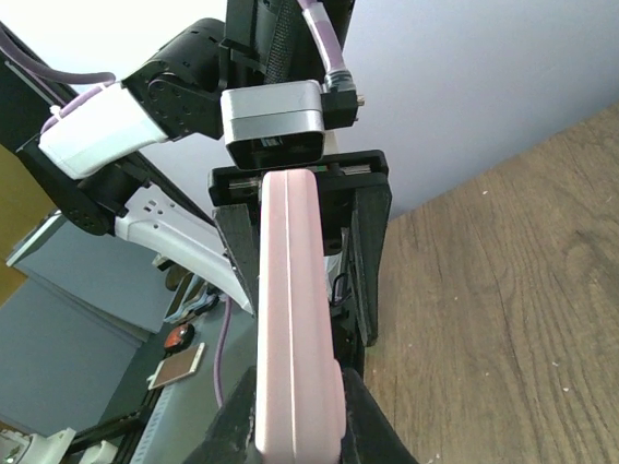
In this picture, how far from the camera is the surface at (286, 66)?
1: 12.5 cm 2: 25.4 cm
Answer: 2
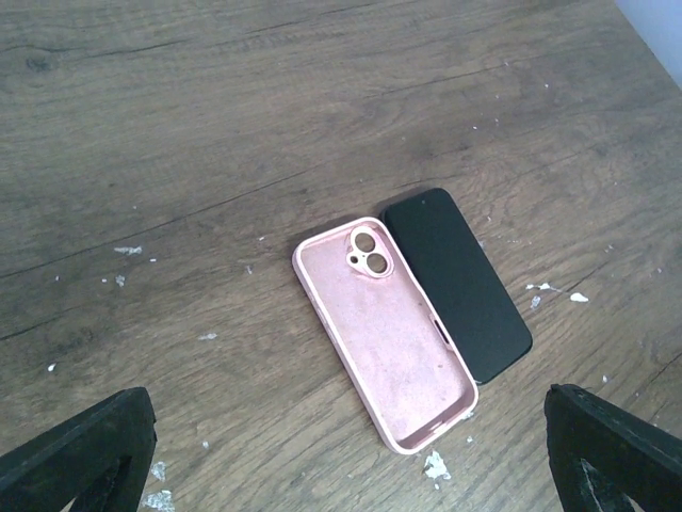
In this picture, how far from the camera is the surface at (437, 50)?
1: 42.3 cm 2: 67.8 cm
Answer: 1
